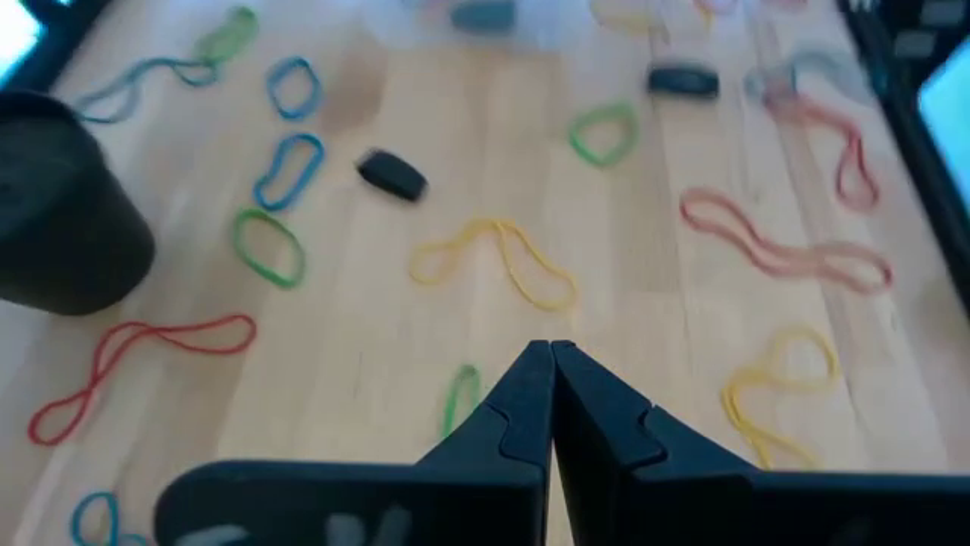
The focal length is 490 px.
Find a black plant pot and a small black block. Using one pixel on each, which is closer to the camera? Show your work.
Black plant pot: at (76, 234), depth ≈ 26.8 cm
Small black block: at (385, 169), depth ≈ 35.8 cm
Compare the depths: 26.8 < 35.8
Closer to the camera: black plant pot
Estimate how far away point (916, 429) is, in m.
0.286
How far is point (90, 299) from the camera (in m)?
0.308
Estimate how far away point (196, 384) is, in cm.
30.0
